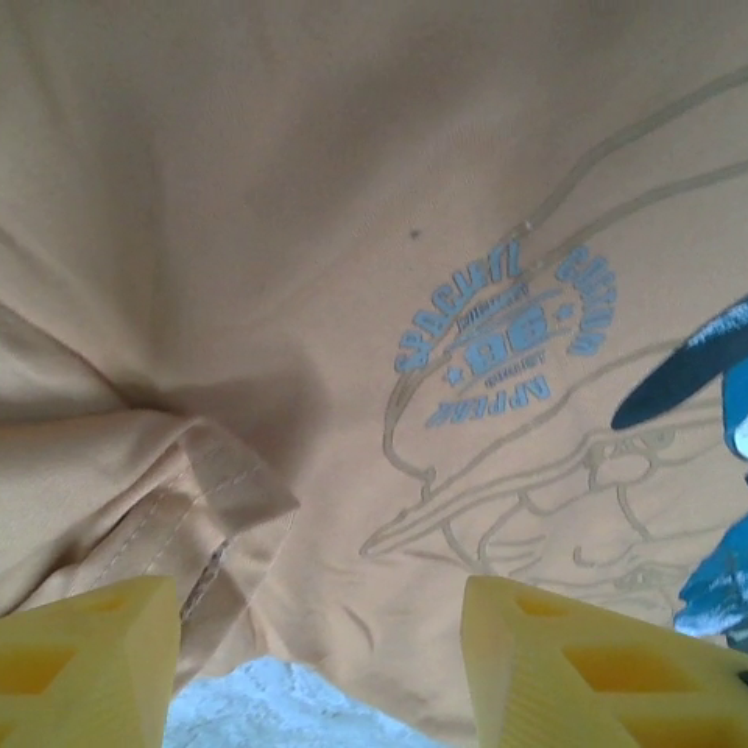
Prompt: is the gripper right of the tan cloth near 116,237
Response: Yep.

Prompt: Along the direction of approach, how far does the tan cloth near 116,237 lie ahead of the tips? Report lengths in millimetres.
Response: 26

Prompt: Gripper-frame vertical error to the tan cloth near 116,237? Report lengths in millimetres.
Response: 50 up

